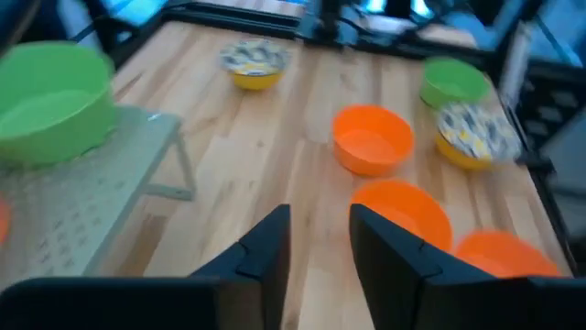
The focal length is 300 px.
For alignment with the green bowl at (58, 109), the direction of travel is left.
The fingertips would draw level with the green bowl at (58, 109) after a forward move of 0.169 m.
